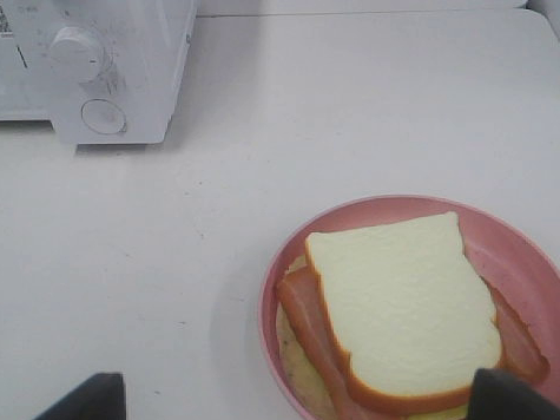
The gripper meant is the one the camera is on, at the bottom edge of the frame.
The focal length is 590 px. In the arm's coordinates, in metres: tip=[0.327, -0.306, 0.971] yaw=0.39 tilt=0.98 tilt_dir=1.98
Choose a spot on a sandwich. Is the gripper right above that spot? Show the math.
Sandwich: at (402, 313)
Where the gripper would land: below the picture
Gap right in the picture ≈ 0.066 m
Gap up in the picture ≈ 0.138 m
Picture right, in the arm's axes = (cos(yaw), sin(yaw)) = (cos(0.39), sin(0.39)) = (0.925, 0.380)
Picture up, in the arm's axes = (-sin(yaw), cos(yaw)) = (-0.380, 0.925)
Move = gap right × picture right + gap up × picture up = 0.066 × (0.925, 0.380) + 0.138 × (-0.380, 0.925) = (0.009, 0.153) m
New position = tip + move = (0.327, -0.306) + (0.009, 0.153) = (0.336, -0.153) m
Distance to move = √(0.009² + 0.153²) = 0.153 m
Lined up (within 0.02 m)? 0.153 ≥ 0.02, so no
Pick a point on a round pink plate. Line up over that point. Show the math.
Round pink plate: at (532, 277)
Where the gripper would land: below the picture
Gap right in the picture ≈ 0.169 m
Gap up in the picture ≈ 0.187 m
Picture right, in the arm's axes = (cos(yaw), sin(yaw)) = (cos(0.39), sin(0.39)) = (0.925, 0.380)
Picture up, in the arm's axes = (-sin(yaw), cos(yaw)) = (-0.380, 0.925)
Move = gap right × picture right + gap up × picture up = 0.169 × (0.925, 0.380) + 0.187 × (-0.380, 0.925) = (0.085, 0.237) m
New position = tip + move = (0.327, -0.306) + (0.085, 0.237) = (0.412, -0.069) m
Distance to move = √(0.085² + 0.237²) = 0.252 m
Lined up before the move (within 0.02 m)? 0.252 ≥ 0.02, so no
